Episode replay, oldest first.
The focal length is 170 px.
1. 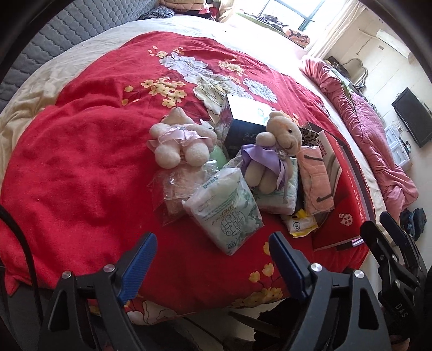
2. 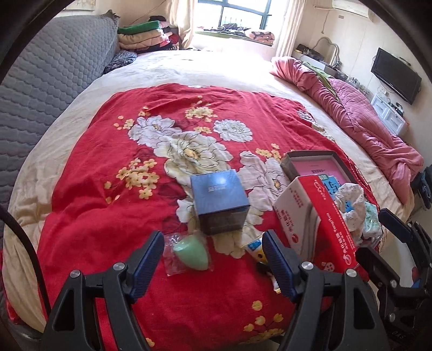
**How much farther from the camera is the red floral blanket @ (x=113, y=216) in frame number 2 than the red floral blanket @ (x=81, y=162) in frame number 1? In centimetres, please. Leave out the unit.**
9.5

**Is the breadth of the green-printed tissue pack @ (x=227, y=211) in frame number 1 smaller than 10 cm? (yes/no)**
yes

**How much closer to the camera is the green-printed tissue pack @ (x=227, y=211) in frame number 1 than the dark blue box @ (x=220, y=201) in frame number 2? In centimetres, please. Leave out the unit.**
8.8

